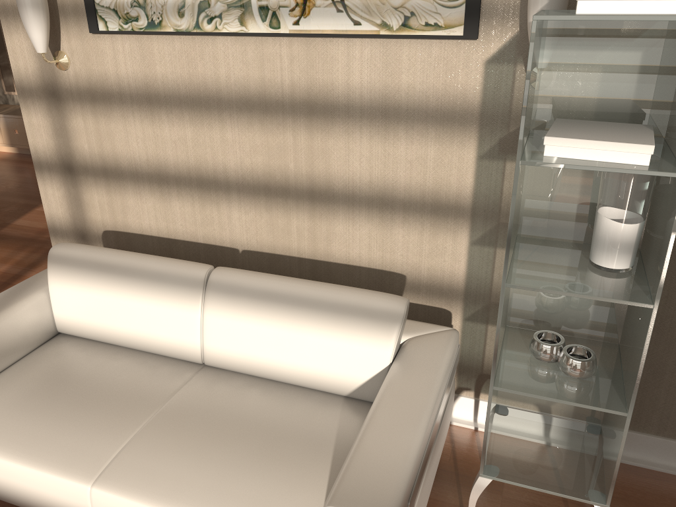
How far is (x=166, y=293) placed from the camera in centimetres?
214

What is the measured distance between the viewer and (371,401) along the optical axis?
1.95 meters

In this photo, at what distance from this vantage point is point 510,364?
1.72 meters

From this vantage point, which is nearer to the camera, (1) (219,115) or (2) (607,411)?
(2) (607,411)

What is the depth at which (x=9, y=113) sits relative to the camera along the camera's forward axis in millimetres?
6459

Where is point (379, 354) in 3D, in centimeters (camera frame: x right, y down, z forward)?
(14, 33, 189)

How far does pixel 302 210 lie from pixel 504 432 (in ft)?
3.63

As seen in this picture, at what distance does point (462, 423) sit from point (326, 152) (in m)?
1.24

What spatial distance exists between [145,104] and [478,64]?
1345 mm

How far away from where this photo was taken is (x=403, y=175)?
2.14 meters

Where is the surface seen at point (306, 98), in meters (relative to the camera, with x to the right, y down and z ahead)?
(-0.12, -0.57, 2.15)

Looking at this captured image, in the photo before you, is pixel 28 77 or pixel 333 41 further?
pixel 28 77

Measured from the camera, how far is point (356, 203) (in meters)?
2.25

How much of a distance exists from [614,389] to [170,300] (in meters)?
1.48

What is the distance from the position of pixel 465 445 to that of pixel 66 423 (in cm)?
146

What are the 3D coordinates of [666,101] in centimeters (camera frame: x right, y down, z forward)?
(85, -39, 152)

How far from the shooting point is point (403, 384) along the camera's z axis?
5.72 feet

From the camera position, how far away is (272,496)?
1.60m

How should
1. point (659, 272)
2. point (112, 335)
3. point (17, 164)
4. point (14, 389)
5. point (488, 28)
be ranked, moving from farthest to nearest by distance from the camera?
point (17, 164)
point (112, 335)
point (14, 389)
point (488, 28)
point (659, 272)

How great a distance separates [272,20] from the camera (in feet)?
6.78

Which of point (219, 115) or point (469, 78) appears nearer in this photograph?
point (469, 78)

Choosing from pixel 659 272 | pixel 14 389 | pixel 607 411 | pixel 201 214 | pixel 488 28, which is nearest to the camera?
pixel 659 272

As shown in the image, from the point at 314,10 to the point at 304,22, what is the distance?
5 cm
